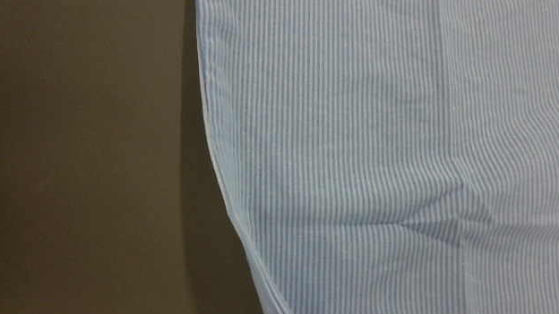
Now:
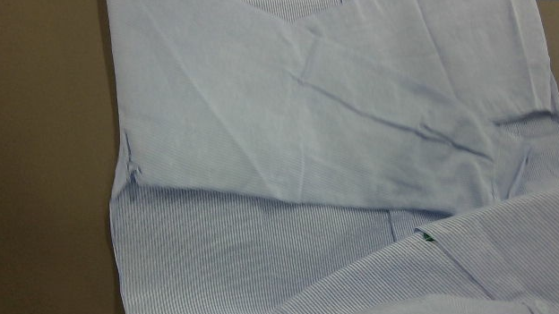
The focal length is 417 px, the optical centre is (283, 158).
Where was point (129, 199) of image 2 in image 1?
out of view
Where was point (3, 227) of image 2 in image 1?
out of view
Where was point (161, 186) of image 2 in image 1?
out of view
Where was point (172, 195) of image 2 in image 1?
out of view
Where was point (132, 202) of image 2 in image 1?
out of view
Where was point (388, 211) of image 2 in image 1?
out of view
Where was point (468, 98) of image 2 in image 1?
out of view
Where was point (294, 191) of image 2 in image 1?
out of view
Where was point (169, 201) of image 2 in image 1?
out of view
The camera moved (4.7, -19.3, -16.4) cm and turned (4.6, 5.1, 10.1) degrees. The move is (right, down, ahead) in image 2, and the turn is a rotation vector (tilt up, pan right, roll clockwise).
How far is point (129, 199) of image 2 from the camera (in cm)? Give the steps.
In image 1: out of view, so can't triangulate
Depth by eye ≈ 33.5 cm
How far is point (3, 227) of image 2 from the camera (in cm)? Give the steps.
In image 1: out of view, so can't triangulate
Depth by eye ≈ 31.7 cm
